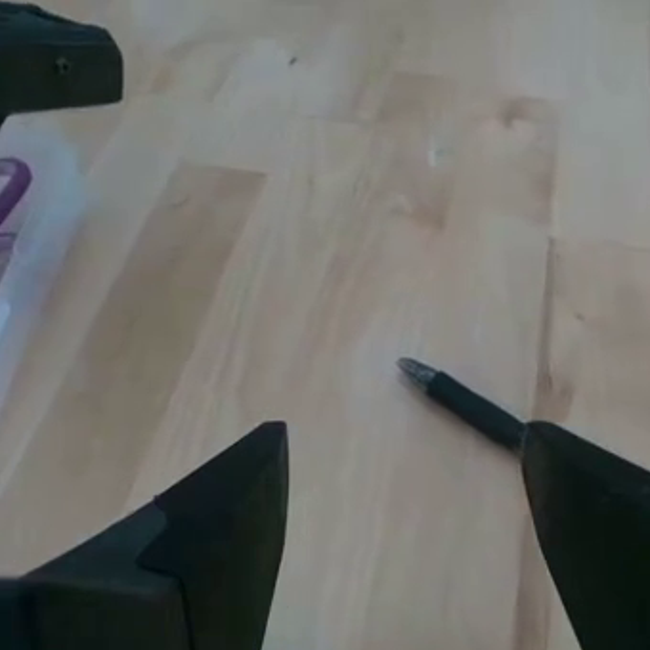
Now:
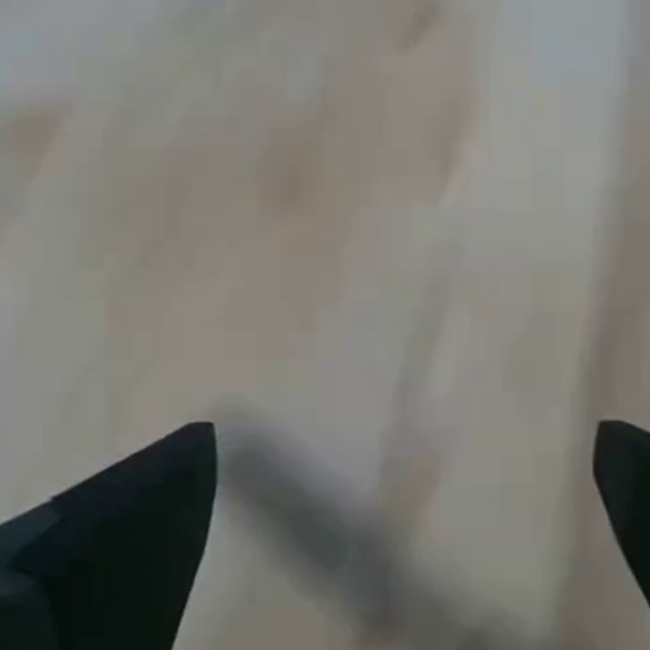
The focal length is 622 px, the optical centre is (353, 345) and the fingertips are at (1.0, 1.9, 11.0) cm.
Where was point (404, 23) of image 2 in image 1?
[506, 111]
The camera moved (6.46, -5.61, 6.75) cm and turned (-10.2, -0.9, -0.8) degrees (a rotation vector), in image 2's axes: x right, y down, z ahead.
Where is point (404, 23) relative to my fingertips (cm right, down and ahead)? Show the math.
In image 1: (506, 111)
Lens distortion: small
Corrected for the turn = (506, 111) rotated by (10.2, 0.9, 0.8) degrees = (535, -25)
Disparity in x = 535 - 404 = 131 px
Pixels from centre = 535 - 353 = 182 px
Depth = (focal length * move right - pixels from centre * move ahead) / disparity = (622 * 6.46 - 182 * 6.75) / 131 = (4018.12 - 1228.5) / 131 = 2789.62 / 131 = 21.3 cm
Right of the camera = (x - centre x) * depth / focal length = (404 - 353) * 21.3 / 622 = 1.7 cm
Down from the camera = (y - centre y) * depth / focal length = (23 - 345) * 21.3 / 622 = -11.0 cm
Offset = (right, down, depth) - fingertips = (1.7, -11.0, 21.3) - (1.0, 1.9, 11.0) = (0.7, -12.9, 10.3) cm
Between the fingers? no
